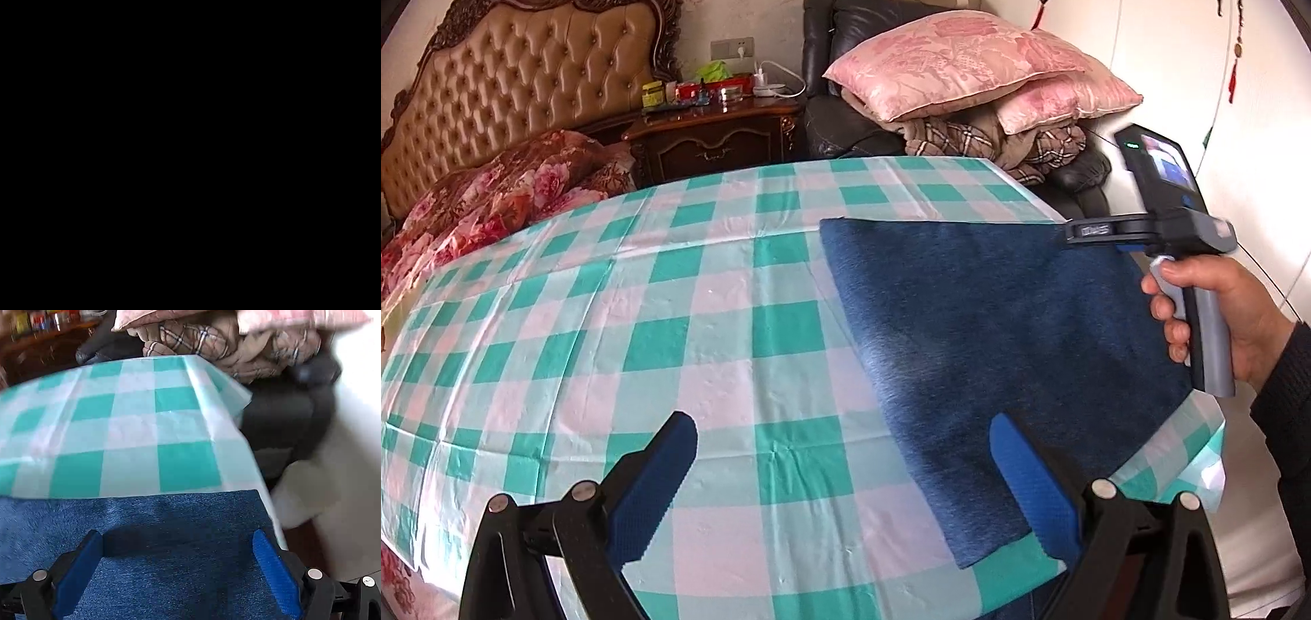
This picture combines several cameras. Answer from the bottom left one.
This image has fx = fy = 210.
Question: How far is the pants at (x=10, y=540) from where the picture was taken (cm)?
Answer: ~9.8 centimetres

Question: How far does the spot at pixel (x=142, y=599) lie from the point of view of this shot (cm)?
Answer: ~8.7 centimetres

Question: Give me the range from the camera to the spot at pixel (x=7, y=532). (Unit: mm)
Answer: ~100 millimetres

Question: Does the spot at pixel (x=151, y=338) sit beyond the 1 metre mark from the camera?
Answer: no

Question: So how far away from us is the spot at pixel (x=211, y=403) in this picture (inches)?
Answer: ~10.4 inches

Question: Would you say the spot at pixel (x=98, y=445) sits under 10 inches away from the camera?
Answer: yes

